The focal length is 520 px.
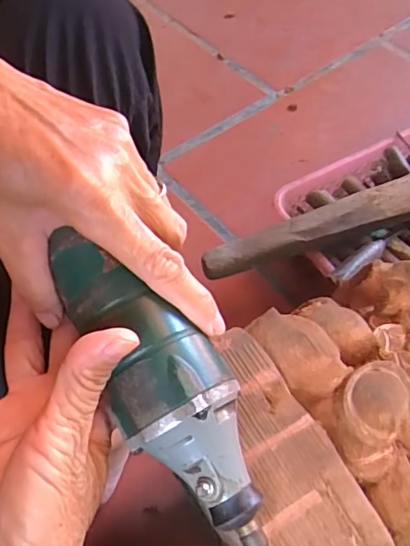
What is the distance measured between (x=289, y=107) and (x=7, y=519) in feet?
2.636

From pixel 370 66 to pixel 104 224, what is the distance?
33.63 inches

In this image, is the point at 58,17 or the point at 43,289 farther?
the point at 58,17

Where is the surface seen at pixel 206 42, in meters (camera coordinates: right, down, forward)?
(0.003, -0.439, 1.003)

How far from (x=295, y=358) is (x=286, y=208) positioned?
0.399 m

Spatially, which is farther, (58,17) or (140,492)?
(140,492)

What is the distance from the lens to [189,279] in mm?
232

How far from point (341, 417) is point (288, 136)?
631mm

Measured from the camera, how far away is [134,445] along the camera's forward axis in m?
0.225

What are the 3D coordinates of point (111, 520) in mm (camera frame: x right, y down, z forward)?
(-96, 256, 526)

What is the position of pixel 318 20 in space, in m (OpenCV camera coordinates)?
(0.218, -0.485, 1.008)

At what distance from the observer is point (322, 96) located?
879 millimetres

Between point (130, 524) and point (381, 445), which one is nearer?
point (381, 445)

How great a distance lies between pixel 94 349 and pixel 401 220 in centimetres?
48.0

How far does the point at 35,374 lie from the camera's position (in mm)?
262

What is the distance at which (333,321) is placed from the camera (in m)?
0.322

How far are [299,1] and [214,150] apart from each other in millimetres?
462

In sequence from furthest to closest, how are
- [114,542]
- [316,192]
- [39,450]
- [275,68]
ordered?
[275,68] > [316,192] > [114,542] > [39,450]

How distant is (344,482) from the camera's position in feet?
0.840

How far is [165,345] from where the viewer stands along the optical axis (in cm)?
22.4

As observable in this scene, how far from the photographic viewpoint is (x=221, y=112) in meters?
0.878

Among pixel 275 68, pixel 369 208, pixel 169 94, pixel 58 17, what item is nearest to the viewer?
pixel 58 17

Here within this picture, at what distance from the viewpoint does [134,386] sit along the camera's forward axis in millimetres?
221
